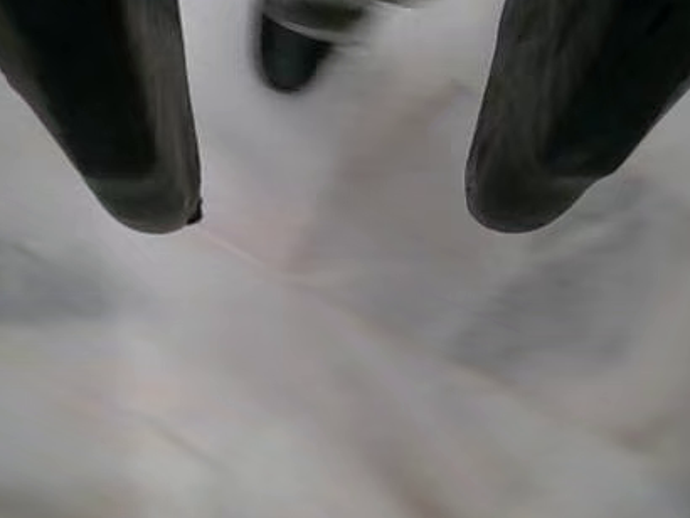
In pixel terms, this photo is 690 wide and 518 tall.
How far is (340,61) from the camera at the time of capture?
1.986 feet

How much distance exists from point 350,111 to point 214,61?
0.130m

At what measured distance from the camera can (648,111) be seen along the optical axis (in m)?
0.071

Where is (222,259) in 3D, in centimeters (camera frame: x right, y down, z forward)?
(-11.2, 0.1, 60.3)

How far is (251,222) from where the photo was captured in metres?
0.605

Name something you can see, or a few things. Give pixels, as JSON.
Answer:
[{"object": "marble floor", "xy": [285, 416]}]

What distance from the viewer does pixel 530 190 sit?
8.8 cm

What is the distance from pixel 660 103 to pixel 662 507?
83.2cm

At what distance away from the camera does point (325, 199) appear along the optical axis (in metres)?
0.613

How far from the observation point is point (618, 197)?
675 mm

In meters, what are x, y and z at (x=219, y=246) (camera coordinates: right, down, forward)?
(-0.114, -0.011, 0.602)

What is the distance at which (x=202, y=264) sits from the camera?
1.971 feet

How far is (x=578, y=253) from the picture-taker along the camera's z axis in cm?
66.1
